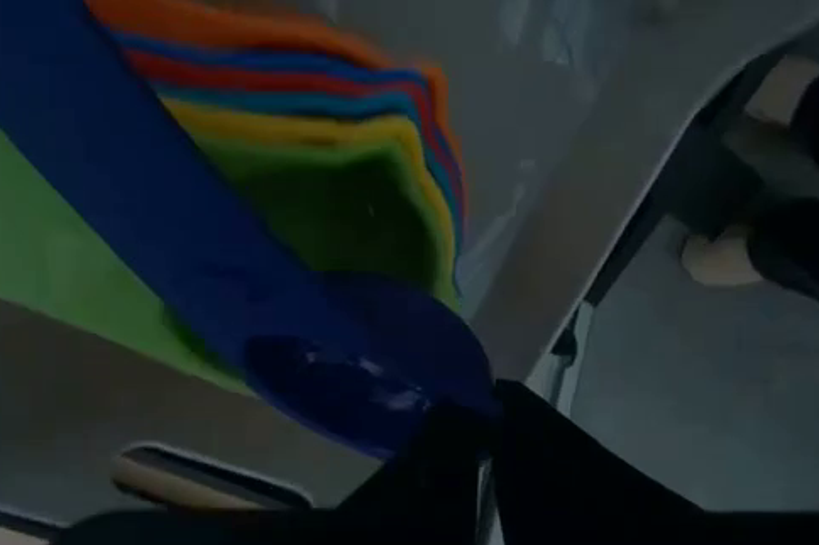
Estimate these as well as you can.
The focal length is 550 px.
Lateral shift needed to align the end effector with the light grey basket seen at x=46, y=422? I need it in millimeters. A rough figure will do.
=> 118 millimeters left
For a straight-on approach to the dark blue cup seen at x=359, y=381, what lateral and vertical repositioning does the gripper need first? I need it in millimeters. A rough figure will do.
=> 25 millimeters left, 6 millimeters up
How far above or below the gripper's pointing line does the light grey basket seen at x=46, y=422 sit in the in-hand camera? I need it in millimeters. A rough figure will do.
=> 24 millimeters down
